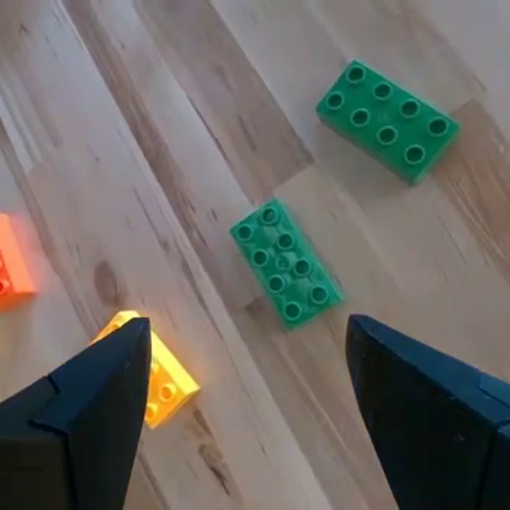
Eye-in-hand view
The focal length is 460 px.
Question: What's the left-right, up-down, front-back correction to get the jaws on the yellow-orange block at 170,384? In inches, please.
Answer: 1.3in to the left, 4.1in down and 4.8in forward

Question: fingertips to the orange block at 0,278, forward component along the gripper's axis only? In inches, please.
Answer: 7.6in

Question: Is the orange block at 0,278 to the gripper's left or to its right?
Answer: left

